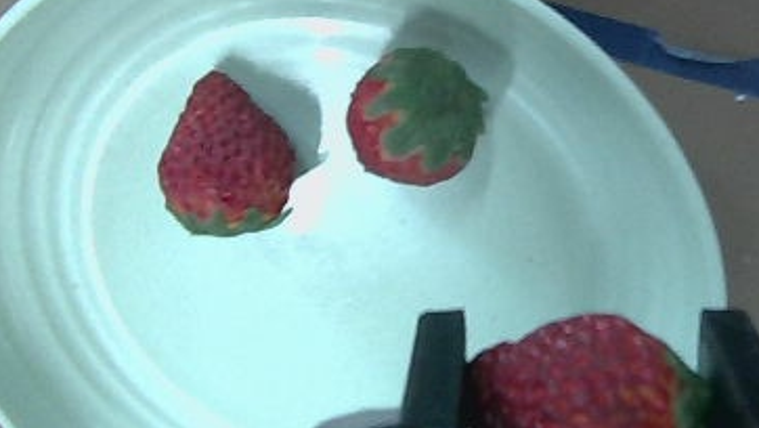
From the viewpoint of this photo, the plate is 10.7 in away.
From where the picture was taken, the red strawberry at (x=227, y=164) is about 8.9 in away.
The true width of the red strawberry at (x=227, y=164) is 1.3 in.
